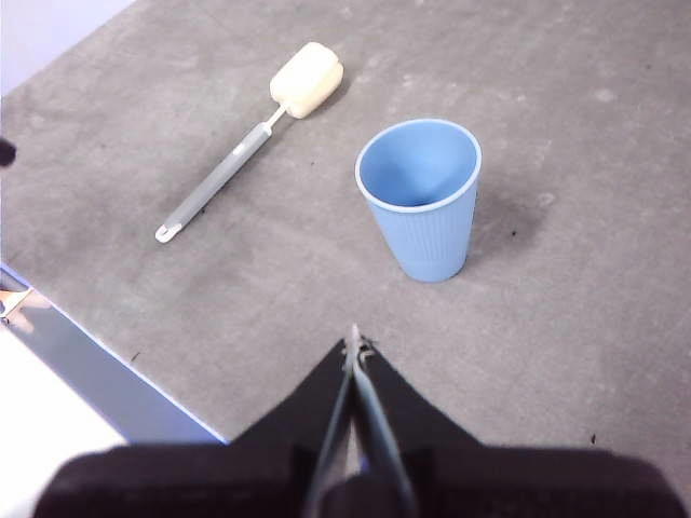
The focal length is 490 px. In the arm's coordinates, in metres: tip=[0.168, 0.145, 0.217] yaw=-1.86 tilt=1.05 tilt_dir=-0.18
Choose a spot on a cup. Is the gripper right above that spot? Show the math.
Cup: at (418, 169)
Where the gripper would land: (413, 514)
Gap right in the image ≈ 0.024 m
Gap up in the image ≈ 0.213 m
Image right, in the arm's axes = (cos(yaw), sin(yaw)) = (cos(-1.86), sin(-1.86)) = (-0.285, -0.958)
Image up, in the arm's axes = (-sin(yaw), cos(yaw)) = (0.958, -0.285)
Move = gap right × image right + gap up × image up = 0.024 × (-0.285, -0.958) + 0.213 × (0.958, -0.285) = (0.197, -0.084) m
Goal = tip + move = (0.168, 0.145) + (0.197, -0.084) = (0.365, 0.061) m
Length of the move = √(0.197² + (-0.084)²) = 0.214 m
Lined up (within 0.02 m)? 0.214 ≥ 0.02, so no
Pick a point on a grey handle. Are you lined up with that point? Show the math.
Grey handle: at (253, 140)
Where the gripper would land: (413, 514)
Gap right in the image ≈ -0.141 m
Gap up in the image ≈ 0.346 m
Image right, in the arm's axes = (cos(yaw), sin(yaw)) = (cos(-1.86), sin(-1.86)) = (-0.285, -0.958)
Image up, in the arm's axes = (-sin(yaw), cos(yaw)) = (0.958, -0.285)
Move = gap right × image right + gap up × image up = -0.141 × (-0.285, -0.958) + 0.346 × (0.958, -0.285) = (0.372, 0.036) m
Goal = tip + move = (0.168, 0.145) + (0.372, 0.036) = (0.540, 0.181) m
Length of the move = √(0.372² + 0.036²) = 0.374 m
Lined up (within 0.02 m)? 0.374 ≥ 0.02, so no
